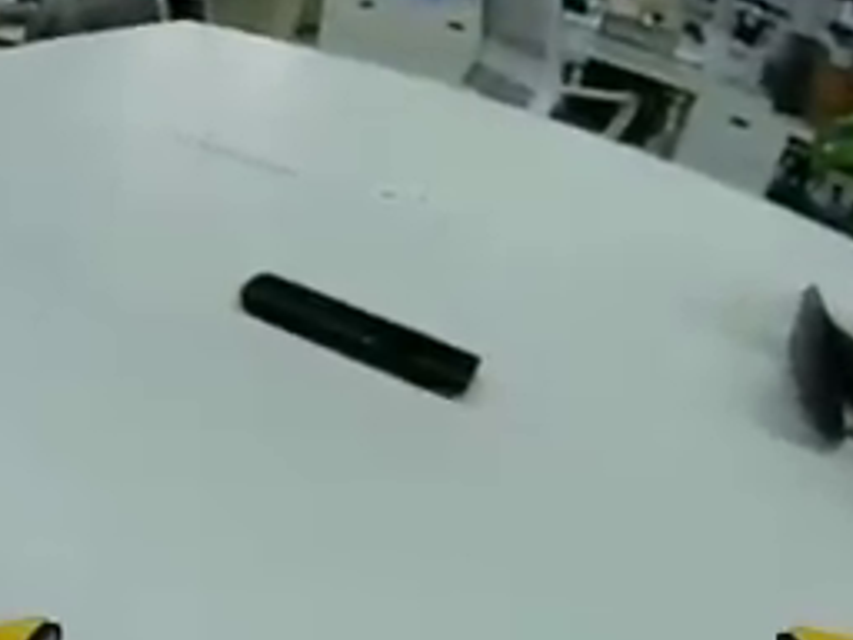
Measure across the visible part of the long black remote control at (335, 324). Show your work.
Actual span ~ 15.0 cm
Opposite edges: (244, 287), (472, 381)
Apparent span = sqrt((472 - 244)**2 + (381 - 287)**2) = 247 px
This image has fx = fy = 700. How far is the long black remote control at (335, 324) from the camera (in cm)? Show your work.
Distance = focal length * actual span / apparent span = 700 * 15.0 / 247 = 42.5 cm
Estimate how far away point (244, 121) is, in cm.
74.9
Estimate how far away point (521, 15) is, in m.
2.041
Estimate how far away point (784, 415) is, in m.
0.454
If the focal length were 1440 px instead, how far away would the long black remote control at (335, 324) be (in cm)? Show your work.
Distance = focal length * actual span / apparent span = 1440 * 15.0 / 247 = 87.4 cm
